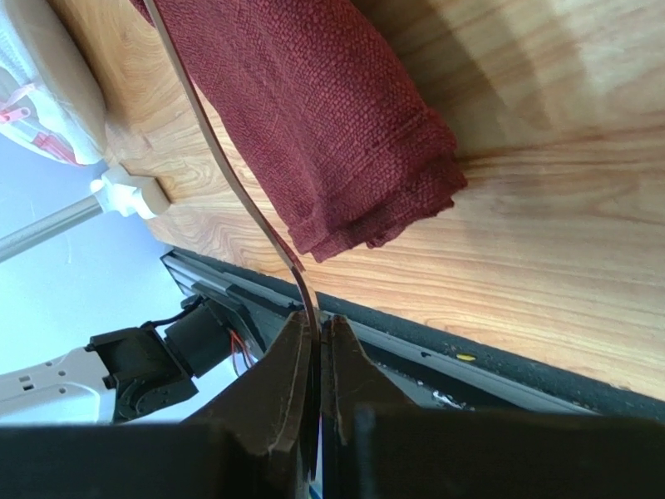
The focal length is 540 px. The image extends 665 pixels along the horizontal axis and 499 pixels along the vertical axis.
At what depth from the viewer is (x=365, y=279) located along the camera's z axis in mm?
232

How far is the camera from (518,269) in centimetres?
14.3

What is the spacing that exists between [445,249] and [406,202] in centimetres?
5.6

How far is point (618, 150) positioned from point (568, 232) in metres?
0.026

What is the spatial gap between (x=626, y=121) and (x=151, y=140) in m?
0.381

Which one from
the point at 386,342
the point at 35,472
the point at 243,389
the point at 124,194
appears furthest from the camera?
the point at 124,194

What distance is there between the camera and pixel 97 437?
0.109ft

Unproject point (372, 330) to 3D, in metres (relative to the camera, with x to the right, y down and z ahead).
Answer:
(0.021, 0.042, 0.278)

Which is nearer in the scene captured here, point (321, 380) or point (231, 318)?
point (321, 380)

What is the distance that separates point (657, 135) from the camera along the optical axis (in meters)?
0.093

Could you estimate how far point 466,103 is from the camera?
12.4 cm

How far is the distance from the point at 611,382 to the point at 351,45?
0.106m

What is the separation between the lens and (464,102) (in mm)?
124

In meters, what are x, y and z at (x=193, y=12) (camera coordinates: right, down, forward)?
(-0.039, -0.067, 0.152)

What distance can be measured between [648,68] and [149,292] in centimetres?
86.1

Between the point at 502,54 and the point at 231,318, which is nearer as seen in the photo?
the point at 502,54

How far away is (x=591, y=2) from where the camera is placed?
8.9cm

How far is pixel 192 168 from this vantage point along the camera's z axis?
36.3 centimetres

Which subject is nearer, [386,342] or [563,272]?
[563,272]

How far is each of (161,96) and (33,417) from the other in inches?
11.78

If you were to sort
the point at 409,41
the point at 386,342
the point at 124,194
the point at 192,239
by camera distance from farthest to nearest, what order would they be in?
the point at 124,194, the point at 192,239, the point at 386,342, the point at 409,41

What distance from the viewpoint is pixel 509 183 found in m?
0.128

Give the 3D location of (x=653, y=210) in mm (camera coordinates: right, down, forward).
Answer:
(60, -7, 101)
